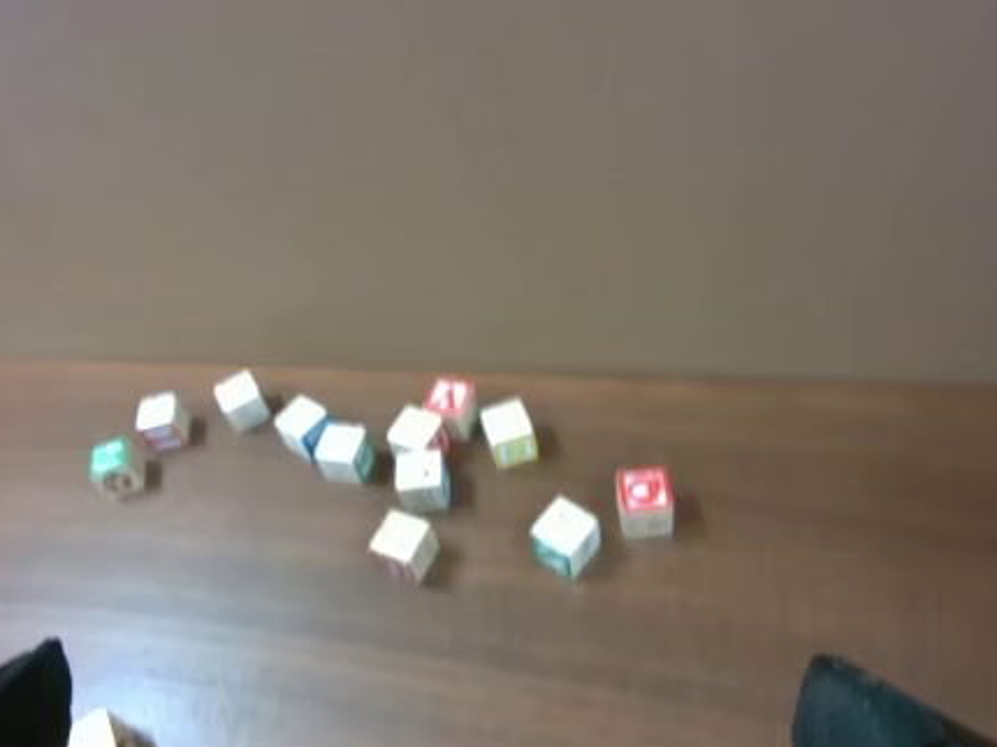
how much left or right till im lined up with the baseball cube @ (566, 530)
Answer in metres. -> Right by 0.076m.
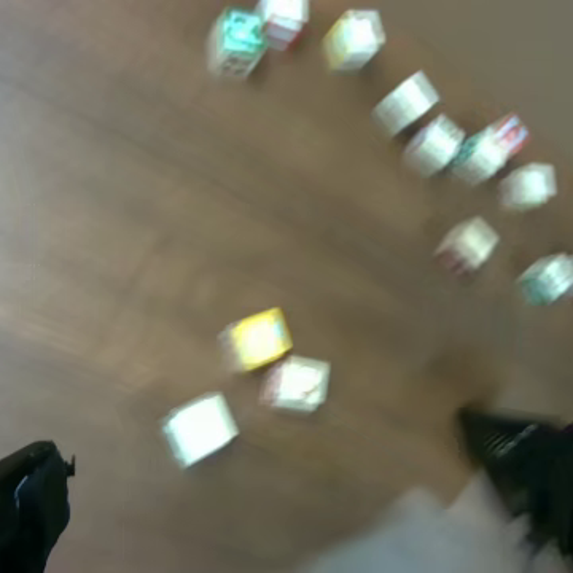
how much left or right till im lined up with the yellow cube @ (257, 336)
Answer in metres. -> Left by 0.040m.
